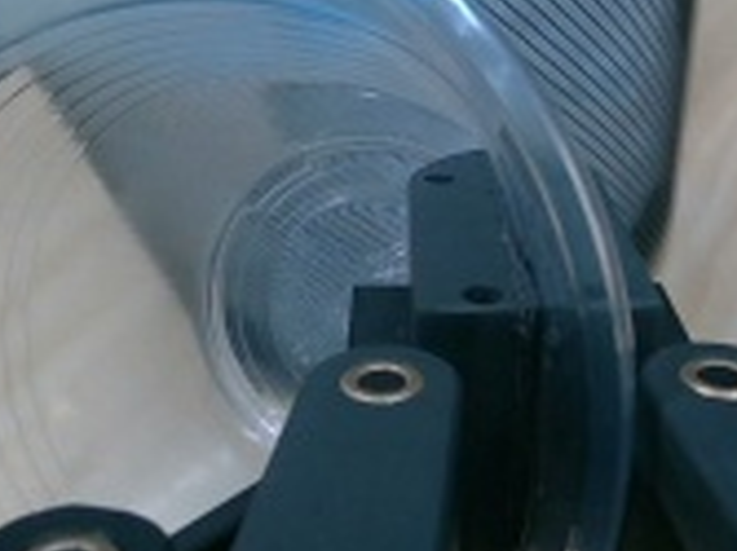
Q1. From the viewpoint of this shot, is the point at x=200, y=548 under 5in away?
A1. Yes.

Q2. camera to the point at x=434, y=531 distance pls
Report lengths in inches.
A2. About 2.4in.

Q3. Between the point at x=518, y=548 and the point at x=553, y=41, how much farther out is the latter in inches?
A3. About 6.7in.

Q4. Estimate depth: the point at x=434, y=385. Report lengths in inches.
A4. About 3.1in.

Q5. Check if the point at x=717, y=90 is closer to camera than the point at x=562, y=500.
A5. No.

